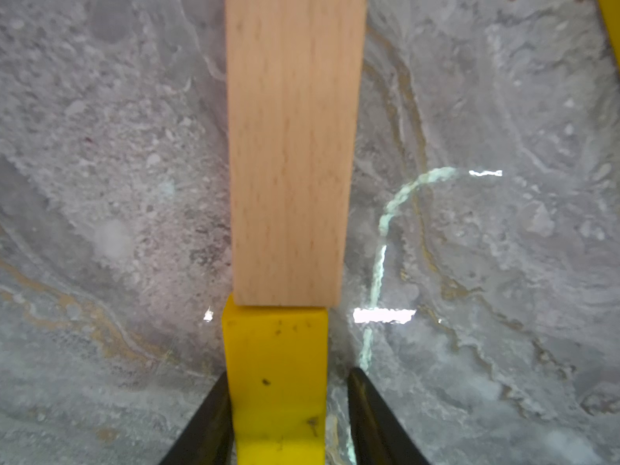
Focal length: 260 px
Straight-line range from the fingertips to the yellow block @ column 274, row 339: 29 mm.
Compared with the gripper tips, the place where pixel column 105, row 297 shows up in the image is higher.
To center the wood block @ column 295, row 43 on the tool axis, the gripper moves 0 mm to the right and 96 mm up.
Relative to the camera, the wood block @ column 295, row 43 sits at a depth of 55 mm.
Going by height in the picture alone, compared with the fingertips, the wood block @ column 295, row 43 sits higher.
